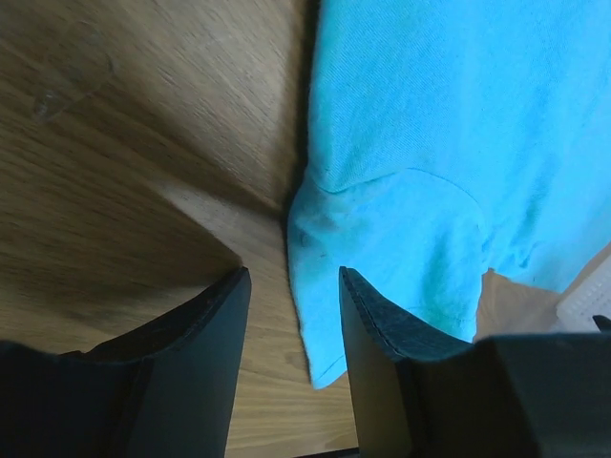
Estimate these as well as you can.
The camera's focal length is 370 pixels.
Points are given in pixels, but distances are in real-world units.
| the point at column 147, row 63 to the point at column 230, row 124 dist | 0.028 metres |
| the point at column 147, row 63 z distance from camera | 0.088 metres |
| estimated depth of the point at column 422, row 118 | 0.142 metres |
